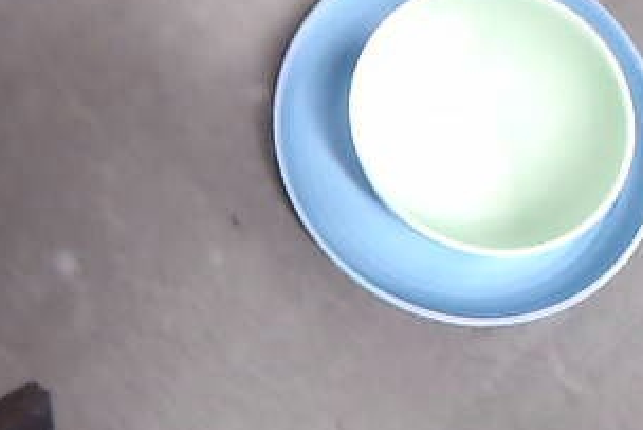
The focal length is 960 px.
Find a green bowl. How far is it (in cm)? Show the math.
Location: (491, 115)
Opposite edges: (350, 118), (633, 118)
Size in the image = 633 - 350 = 283 px
Actual size ≈ 13.6 cm
Distance from the camera = focal length × actual size / size in the image = 960 × 13.6 / 283 = 46.1 cm
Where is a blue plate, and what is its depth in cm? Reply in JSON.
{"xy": [426, 278], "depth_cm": 47.3}
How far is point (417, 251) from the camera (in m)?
0.479
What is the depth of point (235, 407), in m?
0.447
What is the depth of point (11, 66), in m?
0.481
